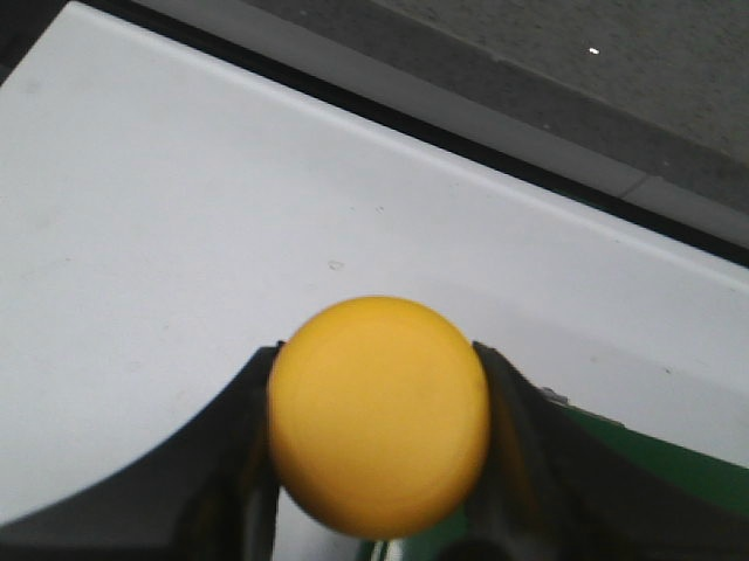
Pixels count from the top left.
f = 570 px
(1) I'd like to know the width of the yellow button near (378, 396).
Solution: about 38 mm
